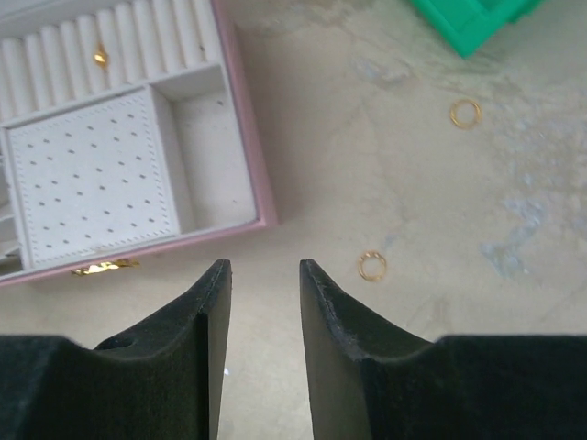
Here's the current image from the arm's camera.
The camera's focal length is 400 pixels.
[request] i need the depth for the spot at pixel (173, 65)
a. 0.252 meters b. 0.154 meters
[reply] a
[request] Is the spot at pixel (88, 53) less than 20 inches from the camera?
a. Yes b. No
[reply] a
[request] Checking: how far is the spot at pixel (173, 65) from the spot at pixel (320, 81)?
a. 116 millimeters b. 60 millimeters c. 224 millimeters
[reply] a
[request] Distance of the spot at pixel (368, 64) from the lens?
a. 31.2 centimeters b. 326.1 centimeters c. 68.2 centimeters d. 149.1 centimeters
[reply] a
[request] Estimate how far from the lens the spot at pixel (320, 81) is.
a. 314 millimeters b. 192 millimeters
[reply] a
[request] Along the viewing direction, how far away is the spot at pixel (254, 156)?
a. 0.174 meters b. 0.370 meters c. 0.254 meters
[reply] c
